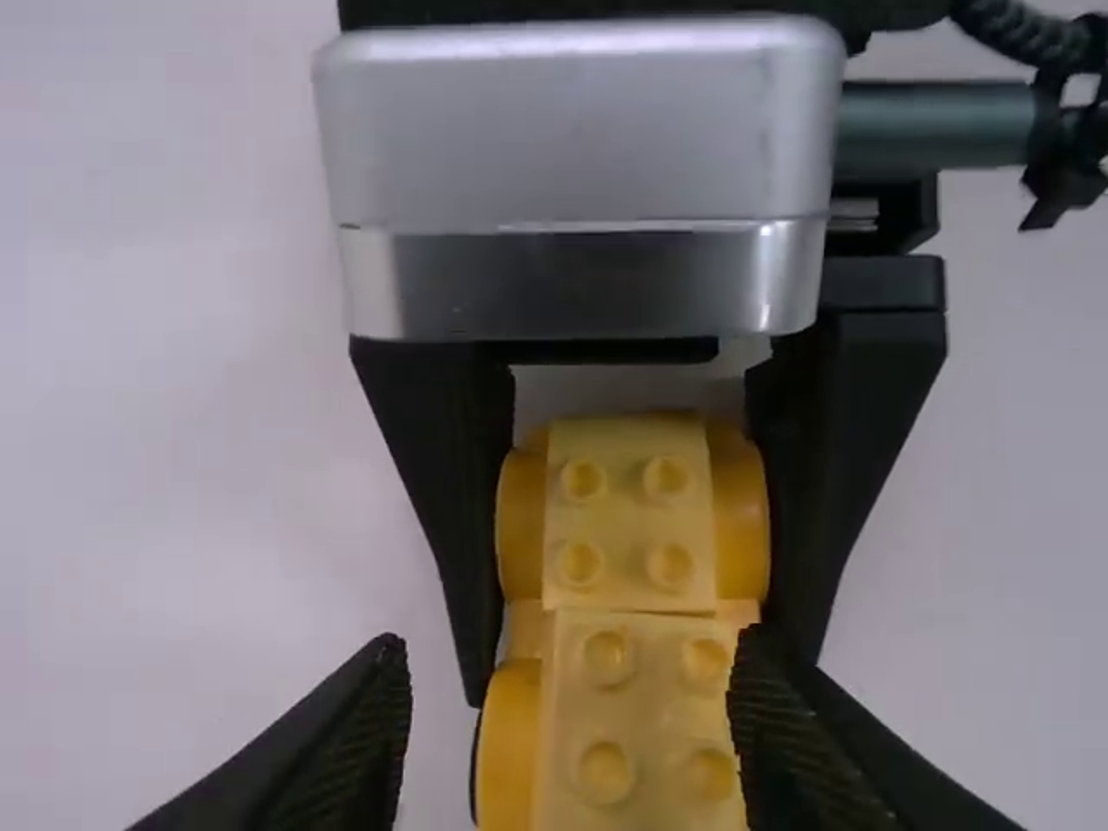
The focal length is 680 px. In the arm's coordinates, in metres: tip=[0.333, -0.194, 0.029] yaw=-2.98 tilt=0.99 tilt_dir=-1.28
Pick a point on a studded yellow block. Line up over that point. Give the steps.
Studded yellow block: at (636, 753)
Where the gripper would land: (599, 692)
Error right in the image ≈ 0.004 m
Error up in the image ≈ -0.010 m
Image right, in the arm's axes = (cos(yaw), sin(yaw)) = (cos(-2.98), sin(-2.98)) = (-0.987, -0.161)
Image up, in the arm's axes = (-sin(yaw), cos(yaw)) = (0.161, -0.987)
Move = error right × image right + error up × image up = 0.004 × (-0.987, -0.161) + (-0.010) × (0.161, -0.987) = (-0.006, 0.009) m
Goal = tip + move = (0.333, -0.194) + (-0.006, 0.009) = (0.327, -0.185) m
Length of the move = √((-0.006)² + 0.009²) = 0.011 m
Lined up to begin with (within 0.02 m)? 0.011 < 0.02, so yes
